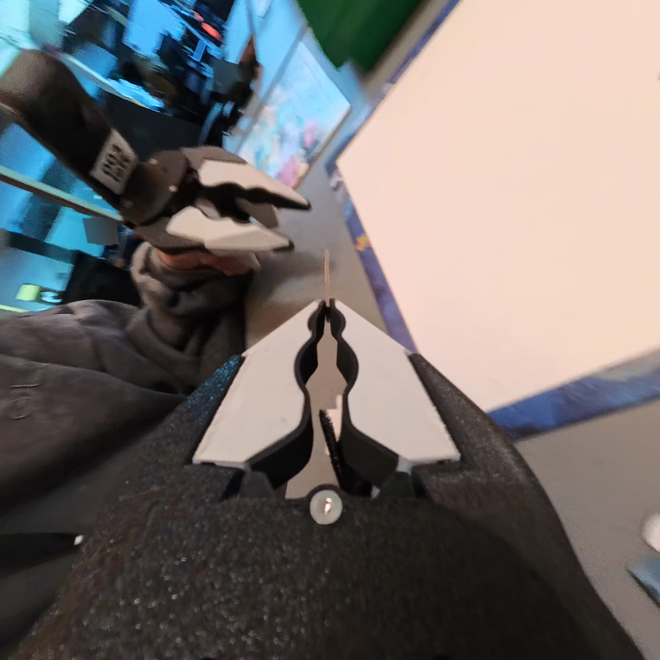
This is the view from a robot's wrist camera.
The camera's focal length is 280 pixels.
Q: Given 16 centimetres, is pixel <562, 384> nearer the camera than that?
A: yes
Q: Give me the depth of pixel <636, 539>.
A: 9.1 centimetres
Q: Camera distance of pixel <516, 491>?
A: 5.7 centimetres
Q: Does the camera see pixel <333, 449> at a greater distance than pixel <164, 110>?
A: no
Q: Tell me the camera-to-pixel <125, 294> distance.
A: 176.8 centimetres
